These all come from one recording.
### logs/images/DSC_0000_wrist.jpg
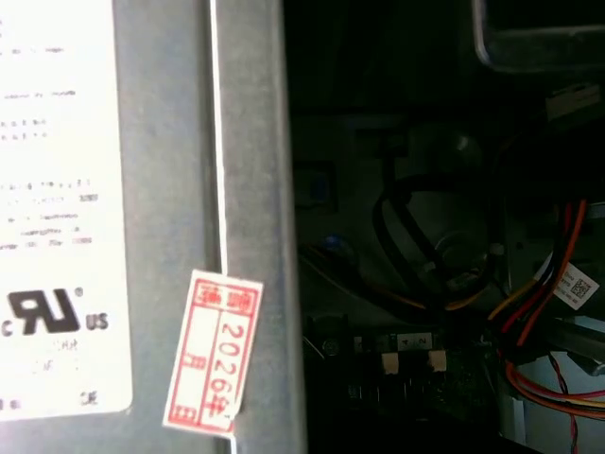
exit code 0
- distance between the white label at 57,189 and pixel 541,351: 15.4 cm
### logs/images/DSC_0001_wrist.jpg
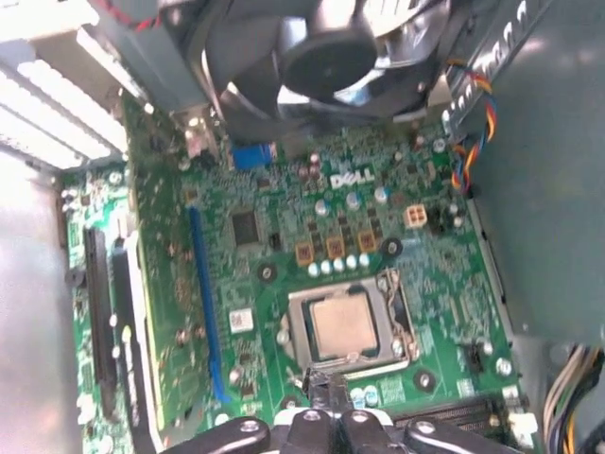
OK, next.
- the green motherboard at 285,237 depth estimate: 22.5 cm
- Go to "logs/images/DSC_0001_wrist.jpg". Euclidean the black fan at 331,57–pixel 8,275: 18.9 cm
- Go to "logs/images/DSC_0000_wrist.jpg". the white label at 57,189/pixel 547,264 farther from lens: pixel 547,264
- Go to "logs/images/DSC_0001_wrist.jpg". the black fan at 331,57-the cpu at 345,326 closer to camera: the black fan
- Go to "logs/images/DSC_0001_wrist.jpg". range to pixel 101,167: 24.0 cm
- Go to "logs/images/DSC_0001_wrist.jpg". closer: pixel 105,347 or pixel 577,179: pixel 577,179
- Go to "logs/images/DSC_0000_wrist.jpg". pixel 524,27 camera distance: 3.9 cm
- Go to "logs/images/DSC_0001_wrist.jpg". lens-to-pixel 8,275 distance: 18.8 cm
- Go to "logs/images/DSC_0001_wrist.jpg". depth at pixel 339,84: 14.7 cm
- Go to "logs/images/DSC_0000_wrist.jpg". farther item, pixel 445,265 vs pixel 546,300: pixel 445,265
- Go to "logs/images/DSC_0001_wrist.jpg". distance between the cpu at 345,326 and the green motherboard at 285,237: 6.2 cm
